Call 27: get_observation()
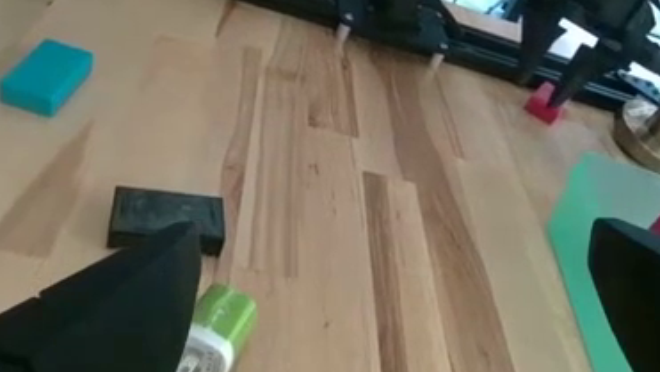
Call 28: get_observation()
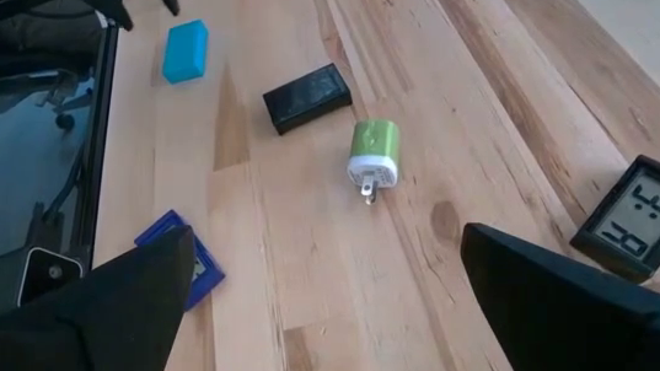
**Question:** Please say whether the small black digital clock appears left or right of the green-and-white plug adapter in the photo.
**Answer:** right

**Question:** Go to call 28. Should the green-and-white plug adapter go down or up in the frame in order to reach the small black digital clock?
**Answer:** down

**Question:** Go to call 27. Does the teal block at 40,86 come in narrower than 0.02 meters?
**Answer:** no

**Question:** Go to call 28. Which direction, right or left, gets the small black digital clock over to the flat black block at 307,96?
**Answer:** left

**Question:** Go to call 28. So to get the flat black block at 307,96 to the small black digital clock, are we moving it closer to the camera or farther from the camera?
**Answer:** closer

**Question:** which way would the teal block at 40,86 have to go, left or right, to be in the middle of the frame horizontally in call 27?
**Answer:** right

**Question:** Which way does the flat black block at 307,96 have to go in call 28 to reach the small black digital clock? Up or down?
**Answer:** down

